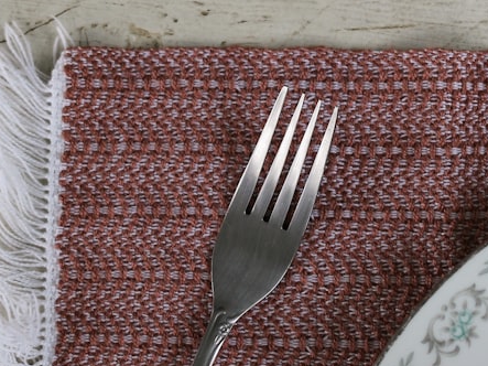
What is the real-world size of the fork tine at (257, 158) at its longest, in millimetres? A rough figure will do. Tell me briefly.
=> I'd guess 42 mm.
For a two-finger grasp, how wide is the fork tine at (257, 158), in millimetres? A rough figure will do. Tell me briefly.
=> About 4 mm, judging by the image.
